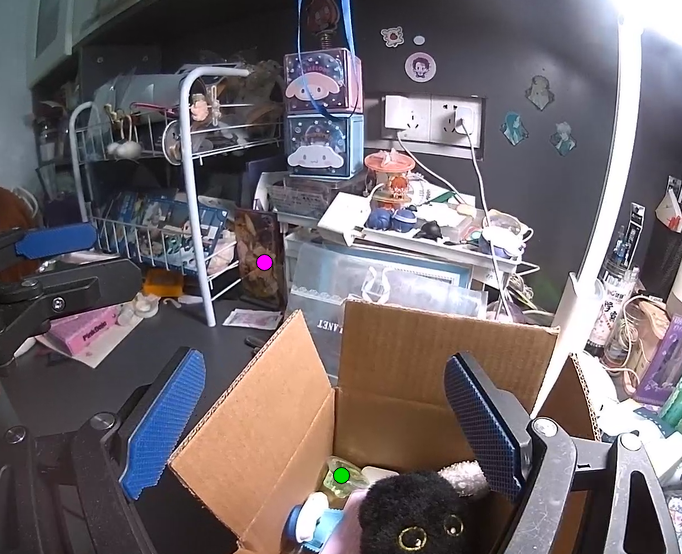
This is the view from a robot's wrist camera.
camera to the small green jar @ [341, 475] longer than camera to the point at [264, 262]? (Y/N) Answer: N
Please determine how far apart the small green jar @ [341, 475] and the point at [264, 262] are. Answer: 35.0cm
